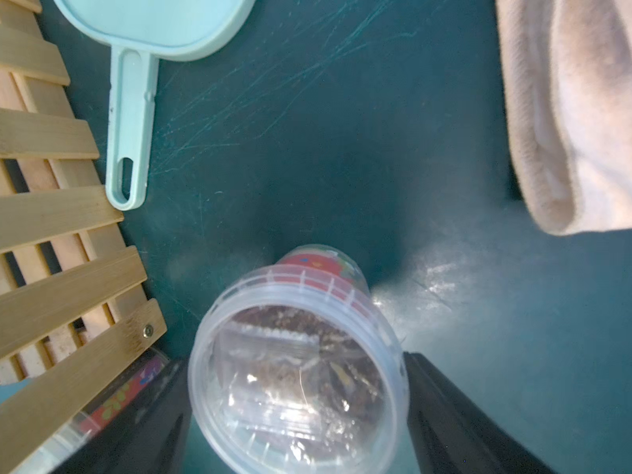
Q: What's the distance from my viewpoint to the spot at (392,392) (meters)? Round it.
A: around 0.08 m
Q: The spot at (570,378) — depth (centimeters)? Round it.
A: around 14 cm
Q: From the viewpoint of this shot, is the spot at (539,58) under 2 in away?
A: no
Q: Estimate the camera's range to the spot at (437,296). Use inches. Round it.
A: around 5 in
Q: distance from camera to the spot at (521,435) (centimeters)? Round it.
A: around 15 cm
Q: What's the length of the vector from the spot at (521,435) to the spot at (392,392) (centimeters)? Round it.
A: around 12 cm
